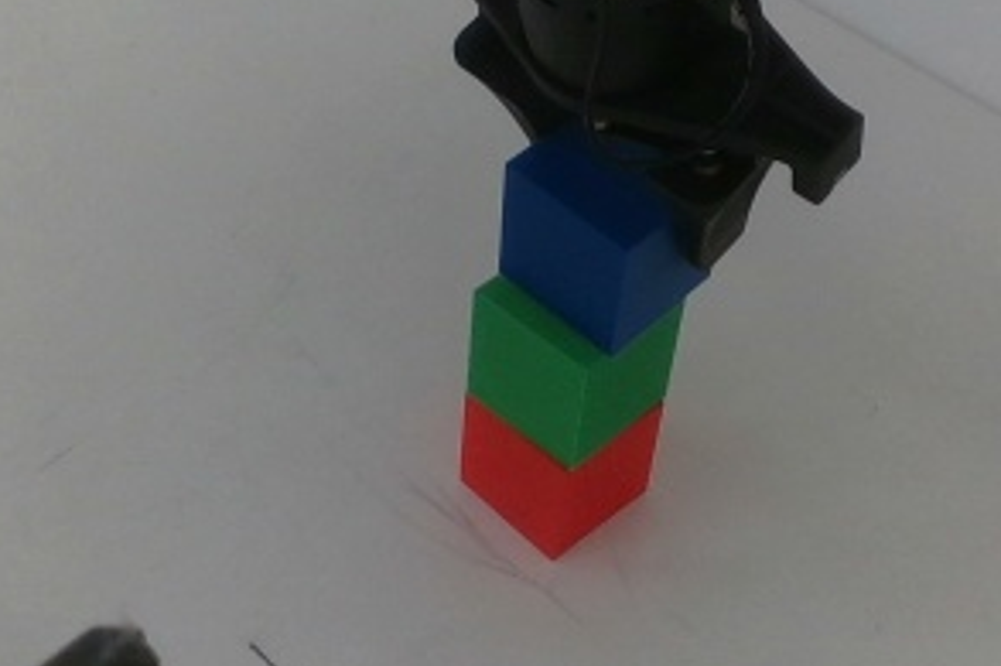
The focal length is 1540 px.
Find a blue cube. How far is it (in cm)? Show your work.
Pixel: (599, 264)
Opposite edges: (509, 163), (662, 315)
Span in the image = √((662 - 509)² + (315 - 163)²) = 216 px
Real span ≈ 6.8 cm
Depth = focal length × real span / span in the image = 1540 × 6.8 / 216 = 48.5 cm
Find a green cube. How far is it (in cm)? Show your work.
Pixel: (568, 391)
Opposite edges: (473, 363), (665, 392)
Span in the image = √((665 - 473)² + (392 - 363)²) = 194 px
Real span ≈ 6.6 cm
Depth = focal length × real span / span in the image = 1540 × 6.6 / 194 = 52.4 cm
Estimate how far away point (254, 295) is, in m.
0.634
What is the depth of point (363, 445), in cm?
58.7
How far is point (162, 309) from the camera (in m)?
0.625
